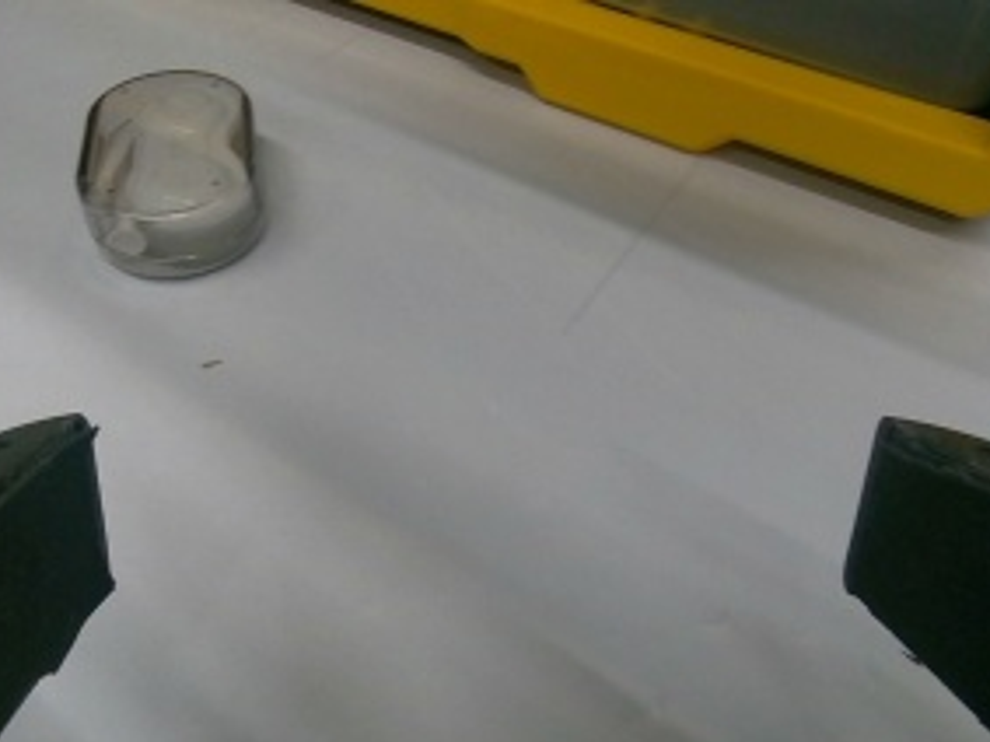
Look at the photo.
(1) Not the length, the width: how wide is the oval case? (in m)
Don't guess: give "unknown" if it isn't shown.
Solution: 0.040 m
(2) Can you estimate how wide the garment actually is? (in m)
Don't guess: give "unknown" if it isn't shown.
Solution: unknown
